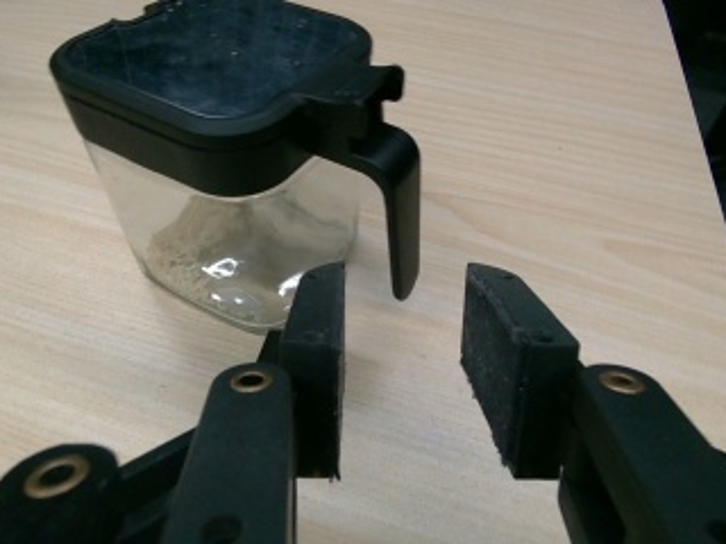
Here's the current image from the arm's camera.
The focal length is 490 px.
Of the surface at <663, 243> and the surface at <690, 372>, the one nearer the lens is the surface at <690, 372>.
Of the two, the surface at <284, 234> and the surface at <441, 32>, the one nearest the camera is the surface at <284, 234>.
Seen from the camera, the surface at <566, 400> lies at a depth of 74 millimeters.
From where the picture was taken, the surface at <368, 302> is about 195 millimeters away.
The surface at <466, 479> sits 152 millimeters from the camera.
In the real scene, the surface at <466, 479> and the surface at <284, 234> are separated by 98 millimeters, point to point.
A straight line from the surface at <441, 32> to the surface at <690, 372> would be 285 millimeters long.
